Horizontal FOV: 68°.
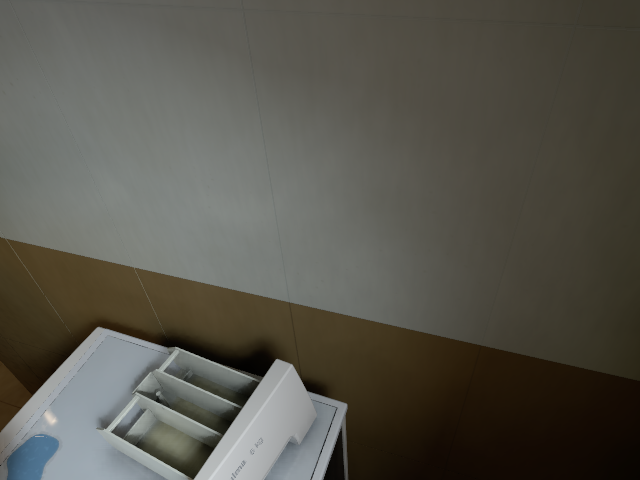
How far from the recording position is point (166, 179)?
717 millimetres

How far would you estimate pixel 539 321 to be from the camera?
666mm

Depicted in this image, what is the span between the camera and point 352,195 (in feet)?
2.041

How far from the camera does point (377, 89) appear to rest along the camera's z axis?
51.3cm

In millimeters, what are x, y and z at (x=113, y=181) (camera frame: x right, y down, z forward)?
(-331, -94, 760)

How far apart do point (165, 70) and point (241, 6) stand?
14.2cm

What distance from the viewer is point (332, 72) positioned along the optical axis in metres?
0.516

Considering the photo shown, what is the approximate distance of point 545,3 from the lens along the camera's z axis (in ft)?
1.348

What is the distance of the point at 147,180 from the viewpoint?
732 mm

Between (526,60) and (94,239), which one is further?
(94,239)

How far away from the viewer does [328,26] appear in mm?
484

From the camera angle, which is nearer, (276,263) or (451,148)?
(451,148)

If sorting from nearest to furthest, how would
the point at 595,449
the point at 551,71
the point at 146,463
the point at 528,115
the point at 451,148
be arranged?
1. the point at 551,71
2. the point at 528,115
3. the point at 451,148
4. the point at 146,463
5. the point at 595,449

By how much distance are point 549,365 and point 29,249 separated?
3.327 feet

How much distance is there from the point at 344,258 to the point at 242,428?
0.275 metres

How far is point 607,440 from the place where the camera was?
800 mm

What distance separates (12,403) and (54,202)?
1.341 meters

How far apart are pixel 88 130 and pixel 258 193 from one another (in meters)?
0.273

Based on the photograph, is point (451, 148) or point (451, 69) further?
point (451, 148)

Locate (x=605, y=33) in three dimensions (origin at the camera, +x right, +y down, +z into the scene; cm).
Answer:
(24.8, -17.9, 41.2)

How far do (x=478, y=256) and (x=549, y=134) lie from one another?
0.625ft

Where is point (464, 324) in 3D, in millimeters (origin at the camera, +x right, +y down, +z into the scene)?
(219, 128, 720)

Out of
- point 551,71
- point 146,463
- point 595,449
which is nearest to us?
point 551,71
